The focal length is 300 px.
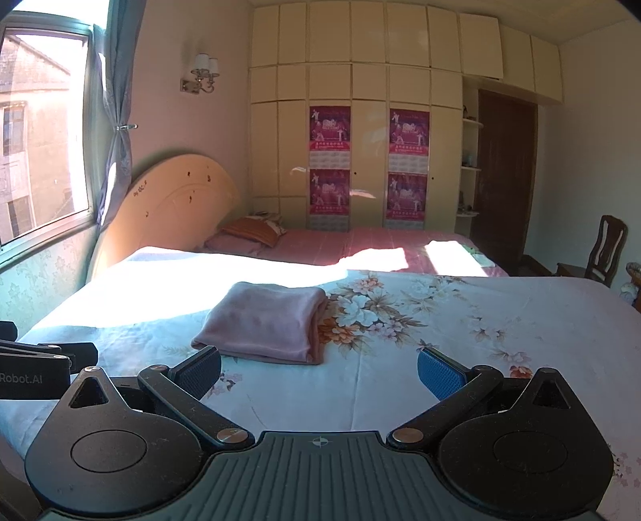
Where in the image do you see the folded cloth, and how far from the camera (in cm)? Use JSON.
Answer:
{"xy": [264, 320], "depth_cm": 60.4}

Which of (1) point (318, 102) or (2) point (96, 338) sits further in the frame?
(1) point (318, 102)

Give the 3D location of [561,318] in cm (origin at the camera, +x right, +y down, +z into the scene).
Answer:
(64.7, 11.1, 60.7)

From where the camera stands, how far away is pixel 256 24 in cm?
214.3

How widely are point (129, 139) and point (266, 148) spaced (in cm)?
180.2

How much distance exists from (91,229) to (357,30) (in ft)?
9.05

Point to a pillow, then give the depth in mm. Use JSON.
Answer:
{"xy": [252, 232], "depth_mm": 2085}

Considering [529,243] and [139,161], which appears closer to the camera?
[139,161]

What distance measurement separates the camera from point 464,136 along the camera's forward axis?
9.043ft

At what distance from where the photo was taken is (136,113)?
3.806 ft

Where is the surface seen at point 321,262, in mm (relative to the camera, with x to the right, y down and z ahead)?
(5, -89, 1813)

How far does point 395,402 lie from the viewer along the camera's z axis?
432 millimetres

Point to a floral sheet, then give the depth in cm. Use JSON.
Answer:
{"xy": [460, 320], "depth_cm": 64.6}

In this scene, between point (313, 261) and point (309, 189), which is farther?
point (309, 189)

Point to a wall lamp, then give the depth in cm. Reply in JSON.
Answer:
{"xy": [202, 74], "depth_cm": 146.5}

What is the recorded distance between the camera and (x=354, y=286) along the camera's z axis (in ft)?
2.69

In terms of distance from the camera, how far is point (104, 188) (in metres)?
1.04

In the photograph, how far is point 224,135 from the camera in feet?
7.12

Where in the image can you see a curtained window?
(43, 132)

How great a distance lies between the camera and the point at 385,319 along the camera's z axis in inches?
26.37

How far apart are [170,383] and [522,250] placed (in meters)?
4.17

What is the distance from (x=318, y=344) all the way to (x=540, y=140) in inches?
152.62

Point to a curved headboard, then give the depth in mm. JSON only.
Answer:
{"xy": [168, 200], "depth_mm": 1497}
